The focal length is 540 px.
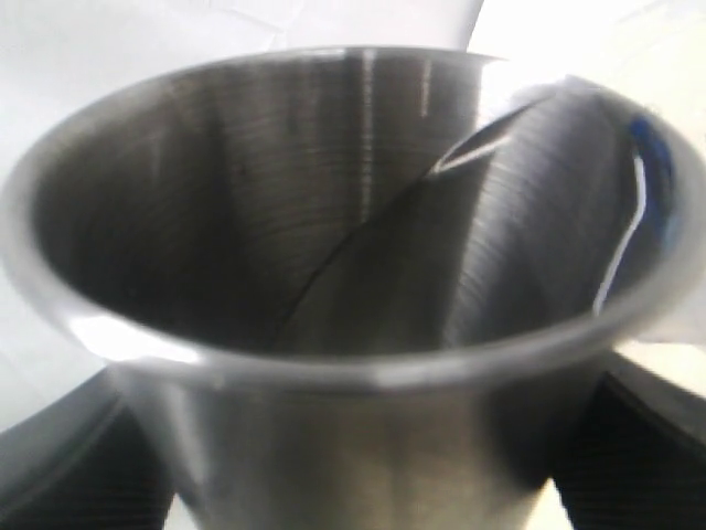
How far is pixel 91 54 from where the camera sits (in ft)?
1.298

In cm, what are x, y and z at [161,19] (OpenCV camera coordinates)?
(-14.5, -17.0, 42.0)

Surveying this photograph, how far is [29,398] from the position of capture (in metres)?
0.357

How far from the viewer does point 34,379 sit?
360 mm

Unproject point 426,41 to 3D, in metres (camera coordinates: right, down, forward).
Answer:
(0.075, -0.198, 0.544)

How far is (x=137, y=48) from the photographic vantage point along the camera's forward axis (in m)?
0.412

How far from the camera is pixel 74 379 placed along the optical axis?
14.56 inches

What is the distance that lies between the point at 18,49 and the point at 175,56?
0.105 metres

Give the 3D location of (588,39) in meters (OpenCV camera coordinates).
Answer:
(0.172, -0.146, 0.398)

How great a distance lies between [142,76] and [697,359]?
398 millimetres

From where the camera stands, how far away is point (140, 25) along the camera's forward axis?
41.3 centimetres

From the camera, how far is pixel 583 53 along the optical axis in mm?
391

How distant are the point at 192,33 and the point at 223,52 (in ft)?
0.087

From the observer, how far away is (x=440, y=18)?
1.821 feet

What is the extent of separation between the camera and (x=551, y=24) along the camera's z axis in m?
0.444
